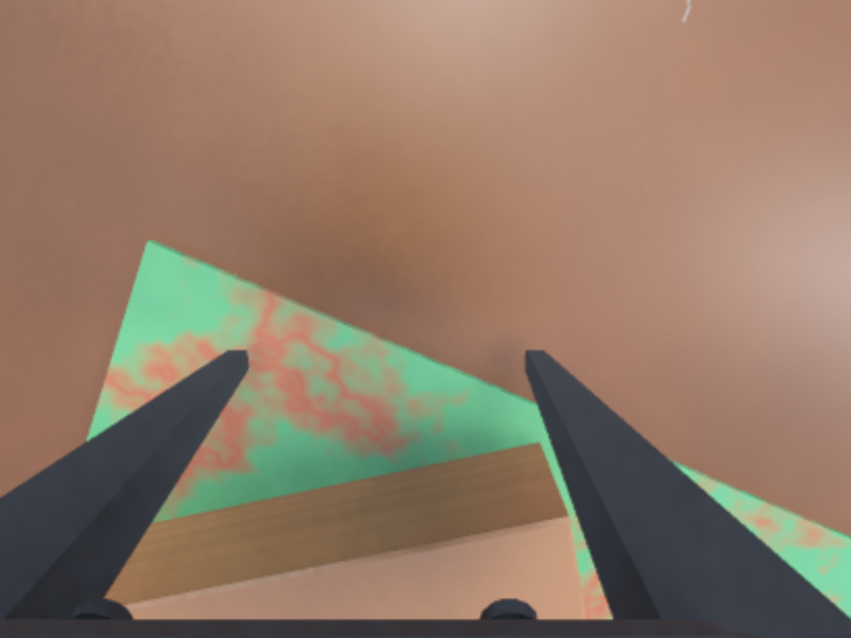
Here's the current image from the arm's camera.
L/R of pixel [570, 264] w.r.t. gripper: right
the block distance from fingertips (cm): 5.3
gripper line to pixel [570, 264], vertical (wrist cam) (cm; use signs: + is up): 2.0
